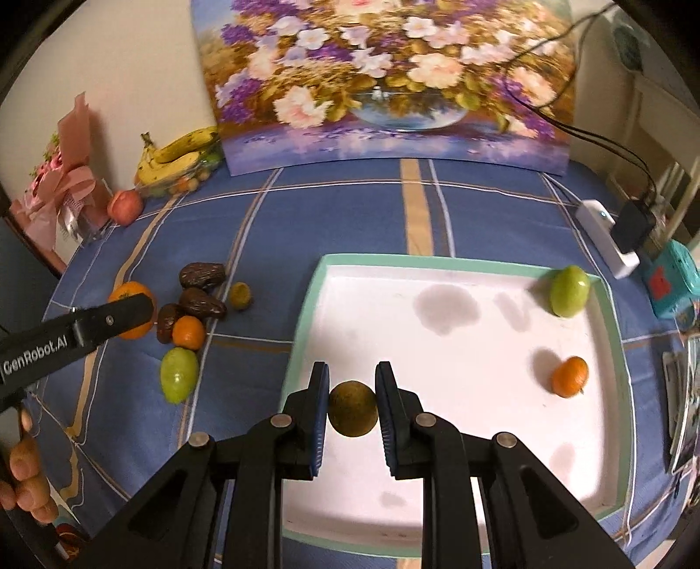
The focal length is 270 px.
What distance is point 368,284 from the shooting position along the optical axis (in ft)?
0.812

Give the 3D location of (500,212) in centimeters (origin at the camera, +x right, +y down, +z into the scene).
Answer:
(18.5, -10.7, 27.7)

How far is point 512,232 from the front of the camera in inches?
10.21

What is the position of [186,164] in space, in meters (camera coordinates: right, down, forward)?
(-0.292, -0.242, 0.371)

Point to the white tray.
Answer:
(437, 263)

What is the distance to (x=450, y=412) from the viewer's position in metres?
0.178

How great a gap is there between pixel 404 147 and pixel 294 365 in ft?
1.113

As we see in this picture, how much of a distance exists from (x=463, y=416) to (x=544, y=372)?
8.5 cm

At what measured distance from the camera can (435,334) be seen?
21.4cm

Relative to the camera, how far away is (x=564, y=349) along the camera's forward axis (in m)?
0.184

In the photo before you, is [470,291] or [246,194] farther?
[246,194]

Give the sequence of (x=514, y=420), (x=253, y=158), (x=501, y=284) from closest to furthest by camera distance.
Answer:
(x=514, y=420)
(x=501, y=284)
(x=253, y=158)

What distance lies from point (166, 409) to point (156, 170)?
0.444 m

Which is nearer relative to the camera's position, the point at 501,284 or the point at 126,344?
the point at 501,284

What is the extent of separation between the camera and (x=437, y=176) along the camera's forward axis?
1.071 ft

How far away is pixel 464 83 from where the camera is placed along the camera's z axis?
0.256 metres

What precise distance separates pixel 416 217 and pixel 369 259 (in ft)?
0.303

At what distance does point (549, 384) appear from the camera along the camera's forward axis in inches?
6.78
